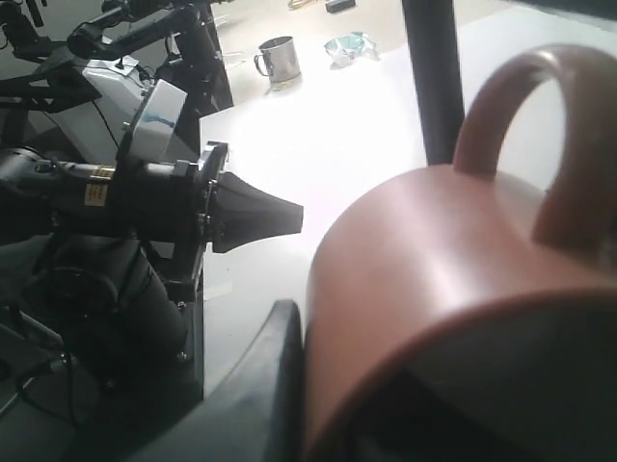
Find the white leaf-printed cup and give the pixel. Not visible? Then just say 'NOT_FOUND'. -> NOT_FOUND
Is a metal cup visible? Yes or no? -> yes
